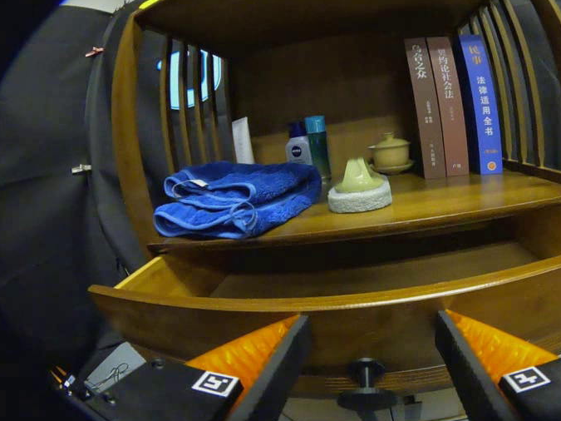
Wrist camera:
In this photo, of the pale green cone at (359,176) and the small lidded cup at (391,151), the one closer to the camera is the pale green cone.
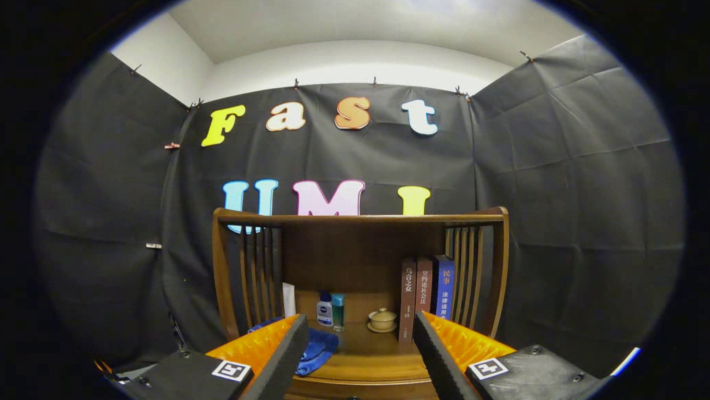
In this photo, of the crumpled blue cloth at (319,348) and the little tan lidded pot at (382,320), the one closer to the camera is the crumpled blue cloth.
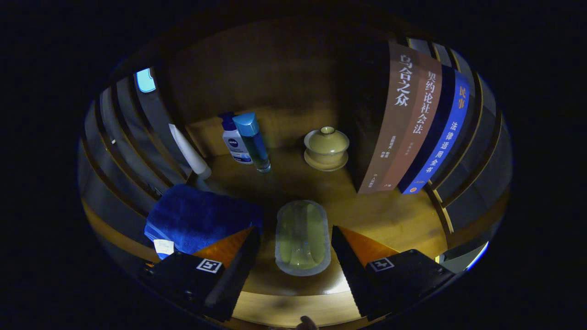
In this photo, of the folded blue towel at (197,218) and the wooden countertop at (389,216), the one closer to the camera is the folded blue towel.
